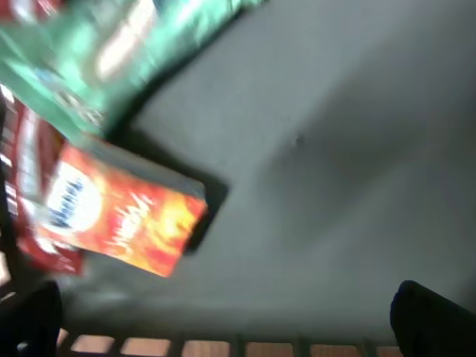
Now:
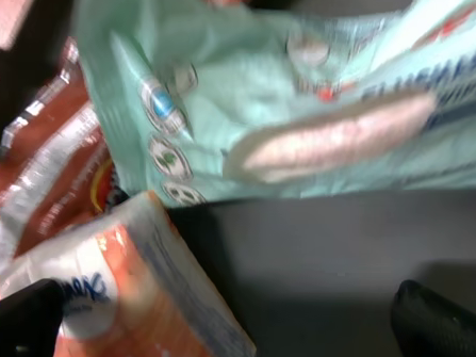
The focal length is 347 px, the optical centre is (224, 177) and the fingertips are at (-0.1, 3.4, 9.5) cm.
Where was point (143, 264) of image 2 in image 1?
[92, 159]
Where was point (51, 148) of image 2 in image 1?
[25, 145]
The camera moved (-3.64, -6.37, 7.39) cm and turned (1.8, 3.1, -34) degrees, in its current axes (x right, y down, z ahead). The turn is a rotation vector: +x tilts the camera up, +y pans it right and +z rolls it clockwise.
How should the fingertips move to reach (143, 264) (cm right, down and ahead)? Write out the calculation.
Same point in image 1: (92, 159)
Lens distortion: small
Without the rotation = (92, 159) rotated by (-1.8, -3.1, 34) degrees = (102, 92)
Shift in y = 92 − 264 = -172 px
Pixels from centre = 92 − 177 = -85 px
Depth = (focal length × move down − pixels from centre × move ahead) ÷ shift = (347 × (-6.37) − (-85) × 7.39) ÷ (-172) = (-2210.39 − (-628.15)) ÷ (-172) = -1582.24 ÷ (-172) = 9.2 cm
Right of the camera = (x − centre x) × depth ÷ focal length = (143 − 224) × 9.2 ÷ 347 = -2.1 cm
Down from the camera = (y − centre y) × depth ÷ focal length = (264 − 177) × 9.2 ÷ 347 = 2.3 cm
From the fingertips = (right, down, depth) − fingertips = (-2.1, 2.3, 9.2) − (-0.1, 3.4, 9.5) = (-2.0, -1.1, -0.3) cm
Between the fingers? maybe
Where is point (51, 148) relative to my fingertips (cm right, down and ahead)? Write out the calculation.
Same point in image 1: (25, 145)
Lens distortion: small
Without the rotation = (25, 145) rotated by (-1.8, -3.1, 34) degrees = (53, 41)
Shift in y = 41 − 148 = -107 px
Pixels from centre = 41 − 177 = -136 px
Depth = (focal length × move down − pixels from centre × move ahead) ÷ shift = (347 × (-6.37) − (-136) × 7.39) ÷ (-107) = (-2210.39 − (-1005.04)) ÷ (-107) = -1205.35 ÷ (-107) = 11.3 cm
Right of the camera = (x − centre x) × depth ÷ focal length = (51 − 224) × 11.3 ÷ 347 = -5.6 cm
Down from the camera = (y − centre y) × depth ÷ focal length = (148 − 177) × 11.3 ÷ 347 = -0.9 cm
From the fingertips = (right, down, depth) − fingertips = (-5.6, -0.9, 11.3) − (-0.1, 3.4, 9.5) = (-5.5, -4.3, 1.8) cm
Between the fingers? no
